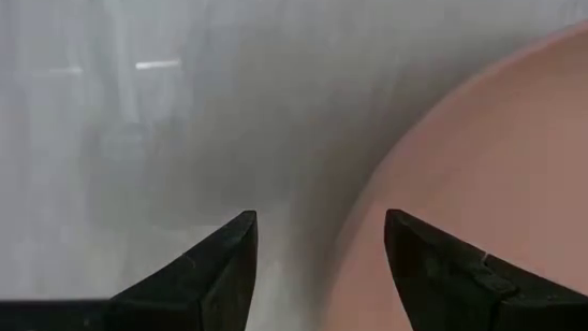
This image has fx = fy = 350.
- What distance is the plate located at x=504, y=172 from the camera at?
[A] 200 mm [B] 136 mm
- [B] 136 mm
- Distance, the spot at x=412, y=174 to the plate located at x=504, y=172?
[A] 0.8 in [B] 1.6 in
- [B] 1.6 in
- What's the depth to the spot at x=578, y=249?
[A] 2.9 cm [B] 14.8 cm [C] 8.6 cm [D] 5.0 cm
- [B] 14.8 cm
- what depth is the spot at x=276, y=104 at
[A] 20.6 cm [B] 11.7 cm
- [B] 11.7 cm
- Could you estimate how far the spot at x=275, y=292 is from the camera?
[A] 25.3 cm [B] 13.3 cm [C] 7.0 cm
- [B] 13.3 cm
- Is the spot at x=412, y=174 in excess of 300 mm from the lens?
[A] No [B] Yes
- [A] No
